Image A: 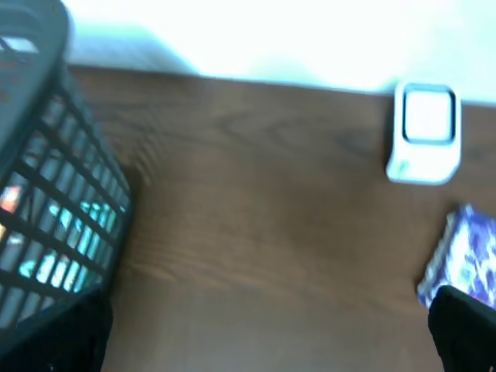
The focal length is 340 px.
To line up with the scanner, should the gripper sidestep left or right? right
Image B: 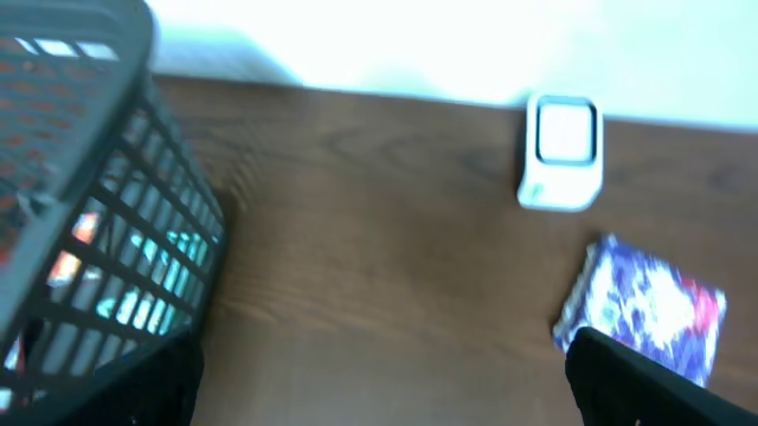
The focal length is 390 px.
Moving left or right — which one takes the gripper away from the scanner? left
